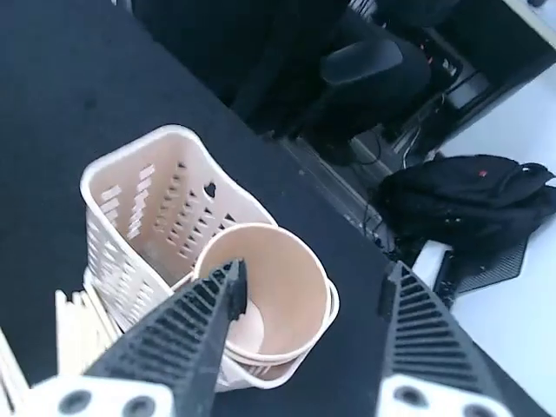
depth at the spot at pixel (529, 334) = 0.66 meters
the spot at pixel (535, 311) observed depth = 0.68 meters
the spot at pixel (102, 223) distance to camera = 0.21 meters
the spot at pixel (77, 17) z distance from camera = 0.43 meters
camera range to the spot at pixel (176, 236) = 0.33 meters
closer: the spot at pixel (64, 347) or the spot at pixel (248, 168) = the spot at pixel (64, 347)
